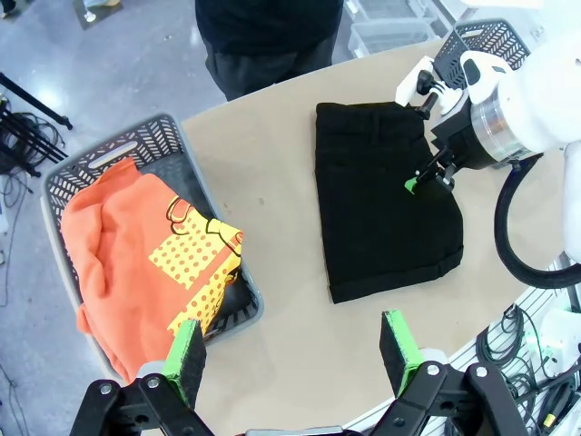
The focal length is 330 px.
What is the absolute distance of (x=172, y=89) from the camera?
1466 mm

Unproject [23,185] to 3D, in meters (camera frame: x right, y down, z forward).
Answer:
(-1.365, -0.173, 1.285)

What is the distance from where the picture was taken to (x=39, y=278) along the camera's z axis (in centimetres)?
122.9

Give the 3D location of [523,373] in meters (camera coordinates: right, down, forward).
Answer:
(0.654, 0.431, 0.678)

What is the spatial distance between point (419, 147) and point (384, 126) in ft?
0.24

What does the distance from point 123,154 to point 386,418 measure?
483mm

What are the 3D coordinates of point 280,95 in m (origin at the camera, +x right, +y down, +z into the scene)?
(-0.015, -0.224, 0.568)

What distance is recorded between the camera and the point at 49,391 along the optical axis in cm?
113.5

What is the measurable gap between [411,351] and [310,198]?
44.4 centimetres

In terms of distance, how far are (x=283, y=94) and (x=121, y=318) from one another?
0.46 m

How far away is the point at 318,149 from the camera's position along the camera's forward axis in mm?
535

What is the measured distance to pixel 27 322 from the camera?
1179 mm

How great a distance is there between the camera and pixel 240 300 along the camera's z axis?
0.49 m

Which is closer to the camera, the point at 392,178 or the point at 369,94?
the point at 392,178

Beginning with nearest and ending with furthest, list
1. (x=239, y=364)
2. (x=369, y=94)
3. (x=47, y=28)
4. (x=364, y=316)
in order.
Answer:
(x=239, y=364), (x=364, y=316), (x=369, y=94), (x=47, y=28)

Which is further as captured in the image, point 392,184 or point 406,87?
point 392,184

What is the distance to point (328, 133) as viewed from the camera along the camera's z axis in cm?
52.9

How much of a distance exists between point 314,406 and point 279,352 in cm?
11.5

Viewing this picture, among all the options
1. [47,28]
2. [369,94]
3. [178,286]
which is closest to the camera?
[178,286]

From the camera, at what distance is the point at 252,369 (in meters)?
0.48

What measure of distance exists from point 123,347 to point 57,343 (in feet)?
4.48

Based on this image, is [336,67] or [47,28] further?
[47,28]

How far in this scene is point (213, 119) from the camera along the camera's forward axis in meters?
0.55
